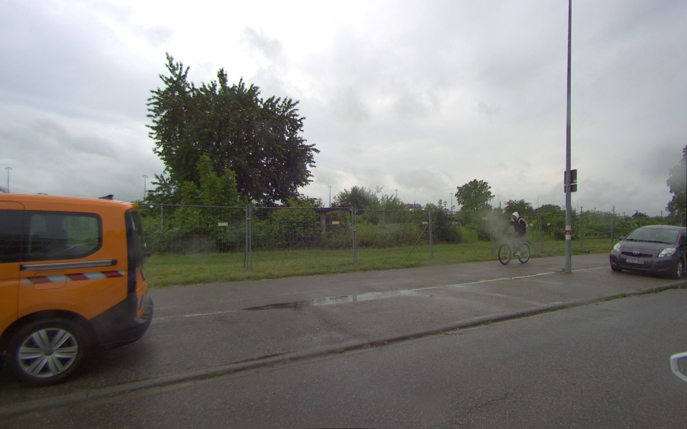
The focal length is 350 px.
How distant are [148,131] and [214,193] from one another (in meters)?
11.1

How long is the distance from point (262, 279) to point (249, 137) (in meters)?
20.4

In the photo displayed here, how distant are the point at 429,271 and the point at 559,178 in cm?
517

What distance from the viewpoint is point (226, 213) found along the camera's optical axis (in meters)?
17.2

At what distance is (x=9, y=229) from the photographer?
3.23m

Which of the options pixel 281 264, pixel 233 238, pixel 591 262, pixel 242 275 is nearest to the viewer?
pixel 242 275

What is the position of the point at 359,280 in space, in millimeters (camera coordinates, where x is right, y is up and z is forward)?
(324, -1503, 8705)

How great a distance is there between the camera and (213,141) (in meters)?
25.0

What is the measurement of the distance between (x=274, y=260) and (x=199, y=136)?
13577mm

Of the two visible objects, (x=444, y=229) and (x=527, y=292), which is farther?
(x=444, y=229)

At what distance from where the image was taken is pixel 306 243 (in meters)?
18.9

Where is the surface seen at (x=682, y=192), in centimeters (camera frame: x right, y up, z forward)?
(5960, 410, 6233)

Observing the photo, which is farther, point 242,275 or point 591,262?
point 591,262

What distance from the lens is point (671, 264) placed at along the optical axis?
10377 mm

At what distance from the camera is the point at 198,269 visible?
9.51m

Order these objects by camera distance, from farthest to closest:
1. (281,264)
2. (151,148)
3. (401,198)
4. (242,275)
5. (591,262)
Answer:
(401,198)
(151,148)
(591,262)
(281,264)
(242,275)

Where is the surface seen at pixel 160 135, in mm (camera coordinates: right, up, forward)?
(-12791, 5391, 24220)

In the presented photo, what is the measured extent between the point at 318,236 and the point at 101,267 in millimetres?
16046

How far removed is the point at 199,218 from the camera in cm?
1687

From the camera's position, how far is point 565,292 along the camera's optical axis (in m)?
7.31

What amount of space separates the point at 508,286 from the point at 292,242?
12351mm

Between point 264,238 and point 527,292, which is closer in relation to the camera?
point 527,292

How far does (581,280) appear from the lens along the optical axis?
8.73 metres
